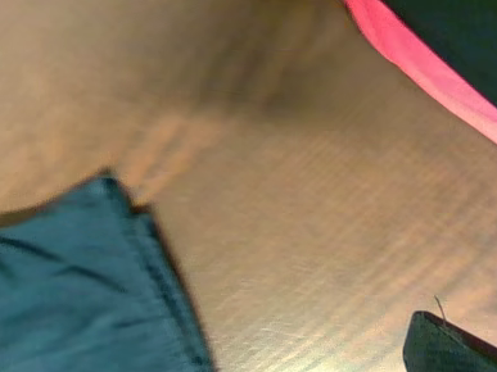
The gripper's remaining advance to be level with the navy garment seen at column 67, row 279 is 0.171 metres.
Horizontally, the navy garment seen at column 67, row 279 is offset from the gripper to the left.
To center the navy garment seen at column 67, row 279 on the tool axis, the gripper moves 0.092 metres left and 0.104 metres down.
